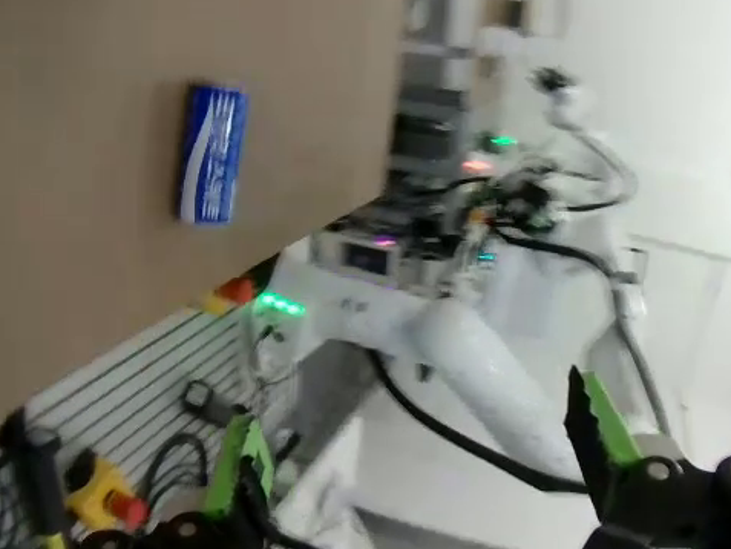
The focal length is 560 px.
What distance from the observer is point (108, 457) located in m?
0.679

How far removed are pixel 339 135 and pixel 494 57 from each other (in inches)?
76.22

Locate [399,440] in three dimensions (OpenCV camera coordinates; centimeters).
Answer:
(24.2, 122.7, 396.8)

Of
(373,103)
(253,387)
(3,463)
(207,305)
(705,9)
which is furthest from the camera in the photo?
(705,9)

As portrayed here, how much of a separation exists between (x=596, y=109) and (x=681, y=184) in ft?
2.957

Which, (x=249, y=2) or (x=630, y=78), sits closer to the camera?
(x=249, y=2)

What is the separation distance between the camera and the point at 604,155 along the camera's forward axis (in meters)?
2.407

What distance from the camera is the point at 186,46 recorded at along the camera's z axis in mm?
453

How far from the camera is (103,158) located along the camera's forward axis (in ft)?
1.320

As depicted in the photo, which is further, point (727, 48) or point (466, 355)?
point (727, 48)

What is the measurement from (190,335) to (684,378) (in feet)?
15.899

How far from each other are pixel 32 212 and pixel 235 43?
273mm

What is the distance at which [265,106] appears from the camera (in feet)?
1.980

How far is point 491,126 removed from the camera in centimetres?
294.1

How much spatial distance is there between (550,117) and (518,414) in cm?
195.8

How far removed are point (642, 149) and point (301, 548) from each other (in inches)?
156.42

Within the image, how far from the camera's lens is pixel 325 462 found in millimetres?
1211

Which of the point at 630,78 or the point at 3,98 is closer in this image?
the point at 3,98

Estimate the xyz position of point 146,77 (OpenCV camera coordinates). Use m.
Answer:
(-0.185, -0.163, 0.420)

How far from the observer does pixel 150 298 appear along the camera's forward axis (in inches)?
19.95

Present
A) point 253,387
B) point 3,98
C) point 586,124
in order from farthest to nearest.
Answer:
point 586,124, point 253,387, point 3,98

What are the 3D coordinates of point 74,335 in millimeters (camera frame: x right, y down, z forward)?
(-244, 52, 420)

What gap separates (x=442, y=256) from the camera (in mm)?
3191
